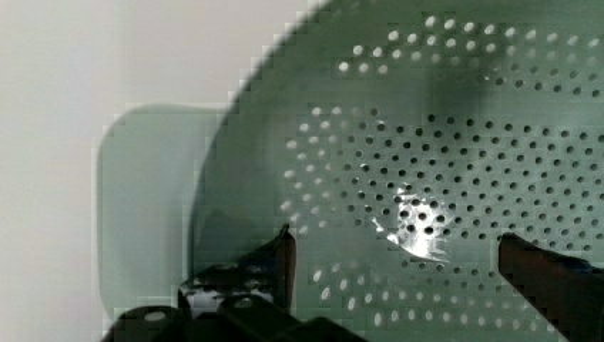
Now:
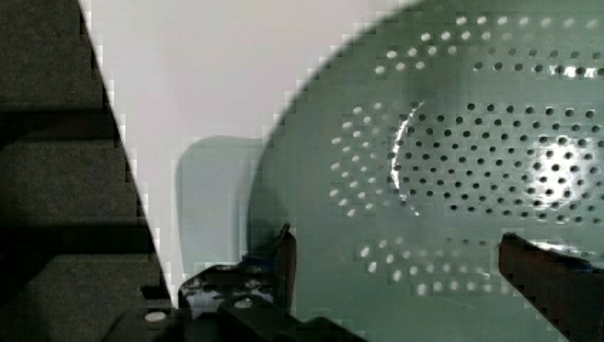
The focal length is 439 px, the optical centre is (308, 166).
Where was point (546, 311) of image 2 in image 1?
on the gripper
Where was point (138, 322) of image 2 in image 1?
on the gripper
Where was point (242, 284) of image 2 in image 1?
on the gripper
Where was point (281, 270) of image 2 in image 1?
on the gripper
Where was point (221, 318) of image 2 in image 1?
on the gripper
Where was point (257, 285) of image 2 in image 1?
on the gripper
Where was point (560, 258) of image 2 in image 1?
on the gripper
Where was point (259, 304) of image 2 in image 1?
on the gripper
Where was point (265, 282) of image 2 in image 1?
on the gripper
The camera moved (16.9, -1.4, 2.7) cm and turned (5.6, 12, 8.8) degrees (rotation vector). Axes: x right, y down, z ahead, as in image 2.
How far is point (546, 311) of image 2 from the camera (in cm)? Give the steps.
Same point in image 1: it moves with the camera, so can't triangulate
Depth ≈ 14.0 cm
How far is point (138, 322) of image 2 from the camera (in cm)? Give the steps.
Same point in image 1: it moves with the camera, so can't triangulate
Depth ≈ 9.5 cm
